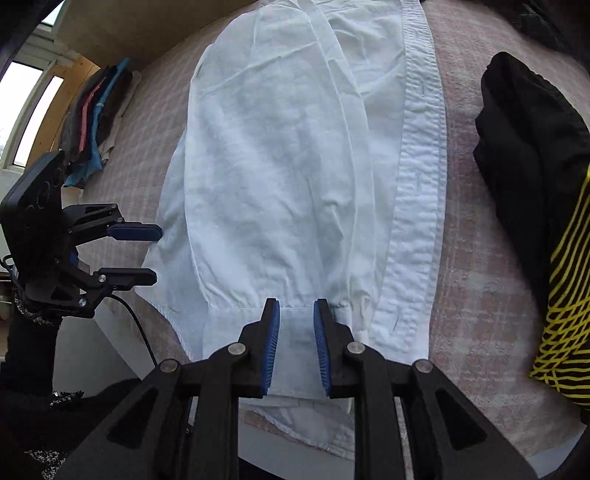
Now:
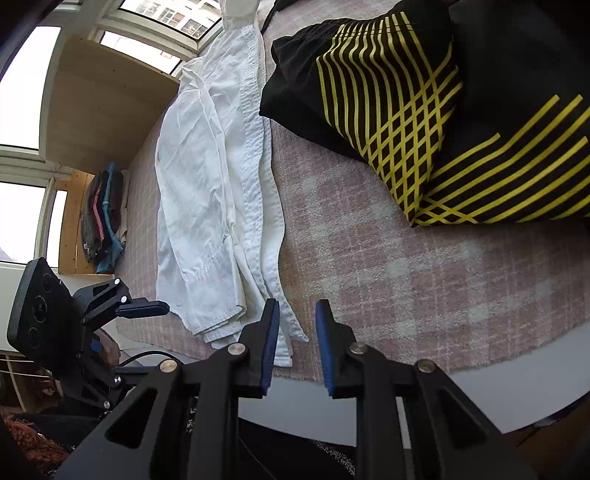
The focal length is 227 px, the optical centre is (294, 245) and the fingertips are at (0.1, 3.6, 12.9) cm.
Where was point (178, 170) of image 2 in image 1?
[232, 106]
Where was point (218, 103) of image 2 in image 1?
[344, 45]
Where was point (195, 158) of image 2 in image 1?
[279, 105]
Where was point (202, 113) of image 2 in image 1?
[313, 45]
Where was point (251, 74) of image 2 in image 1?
[421, 45]
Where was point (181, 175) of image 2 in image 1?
[235, 116]
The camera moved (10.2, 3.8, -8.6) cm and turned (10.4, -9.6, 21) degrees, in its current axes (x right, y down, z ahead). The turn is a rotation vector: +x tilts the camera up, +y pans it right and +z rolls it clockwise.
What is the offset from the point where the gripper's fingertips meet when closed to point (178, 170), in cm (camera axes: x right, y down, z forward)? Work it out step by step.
In image 1: (232, 106)
Lens distortion: too large to triangulate
Depth ≈ 26.8 cm
Right of the camera ≈ -15.7 cm
Down from the camera ≈ -10.2 cm
Offset = (right, down, depth) - fingertips = (-15.7, -10.2, 26.8) - (0.1, 3.6, 12.9) = (-15.8, -13.8, 13.9) cm
Between the fingers? no
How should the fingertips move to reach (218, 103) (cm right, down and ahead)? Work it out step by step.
In image 1: (344, 45)
Lens distortion: too large to triangulate
Depth ≈ 22.8 cm
Right of the camera ≈ -9.2 cm
Down from the camera ≈ -17.4 cm
Offset = (right, down, depth) - fingertips = (-9.2, -17.4, 22.8) - (0.1, 3.6, 12.9) = (-9.3, -21.0, 9.9) cm
Between the fingers? no
